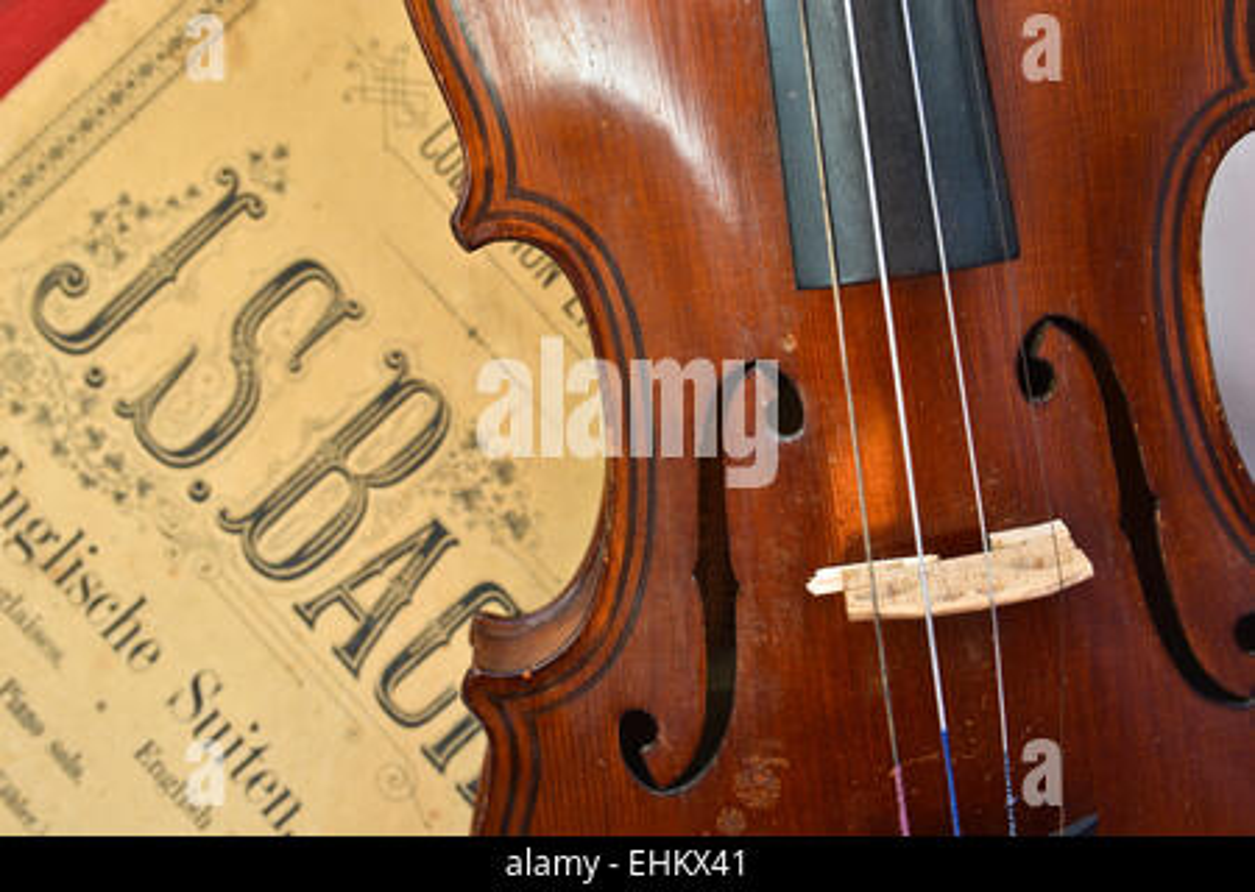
Held next to each other, which is bigger, the violin f-hole at <715, 609> or the violin bridge at <963, 575>?
Answer: the violin f-hole
How far is the violin bridge at <963, 575> from me, looking through this camera? Answer in inches.
Answer: 11.3 in
From this vantage point, how far off is the violin f-hole at <715, 609>? Answer in inches.
Answer: 11.5 in
Estimate, in the real 3D scene, the distance from the violin f-hole at <715, 609> to the violin bridge at <963, 575>. Answer in inches.
Answer: 1.6 in
